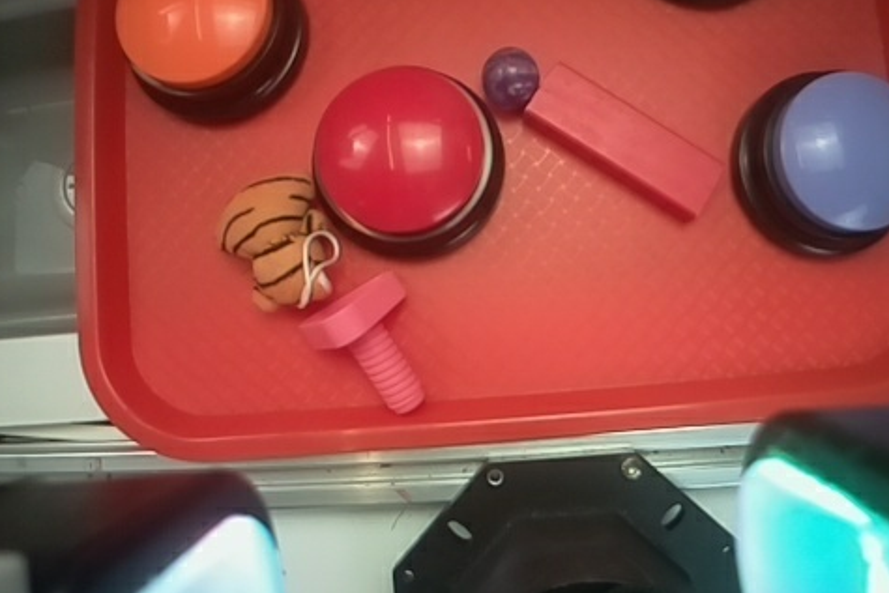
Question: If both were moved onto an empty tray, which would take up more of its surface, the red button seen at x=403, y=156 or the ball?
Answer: The red button

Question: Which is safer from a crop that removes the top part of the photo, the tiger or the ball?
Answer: The tiger

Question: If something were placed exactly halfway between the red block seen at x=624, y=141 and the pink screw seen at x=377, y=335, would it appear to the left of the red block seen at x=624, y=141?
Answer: Yes

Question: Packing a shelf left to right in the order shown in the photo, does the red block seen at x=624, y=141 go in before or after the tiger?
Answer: After

